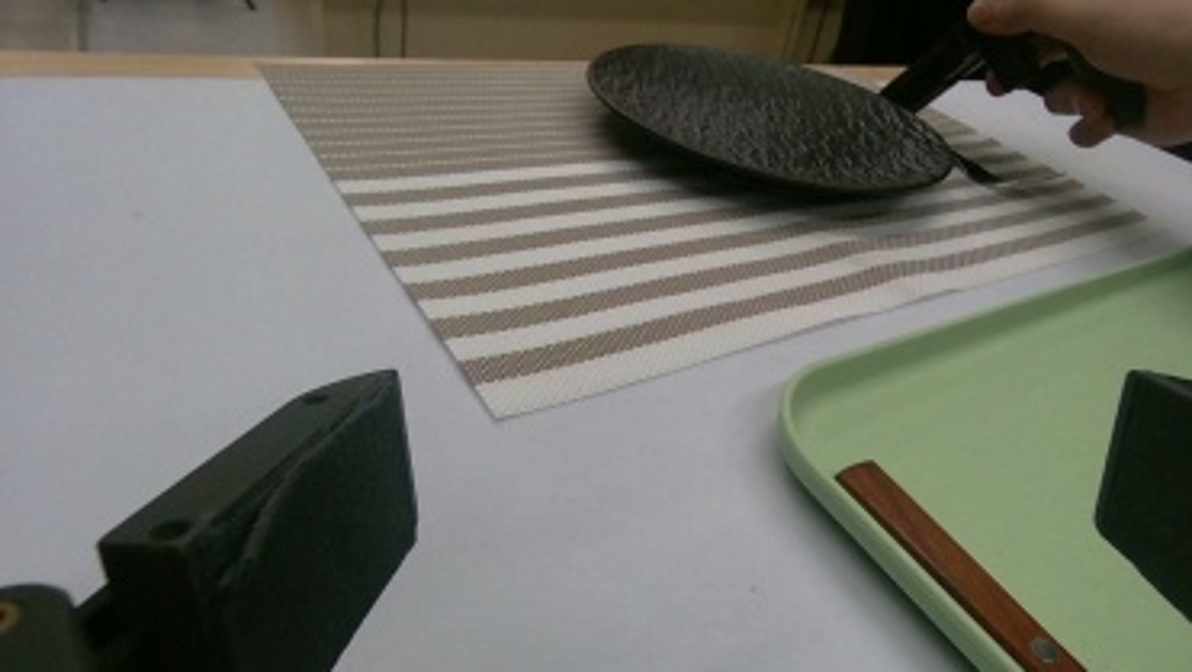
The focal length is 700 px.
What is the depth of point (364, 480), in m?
0.078
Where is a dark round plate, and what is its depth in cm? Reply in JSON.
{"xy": [753, 114], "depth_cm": 42.3}
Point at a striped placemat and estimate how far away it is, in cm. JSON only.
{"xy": [599, 262], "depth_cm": 26.9}
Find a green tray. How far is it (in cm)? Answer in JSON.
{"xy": [971, 406], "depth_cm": 24.0}
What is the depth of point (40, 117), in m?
0.272
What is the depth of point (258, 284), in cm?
21.8
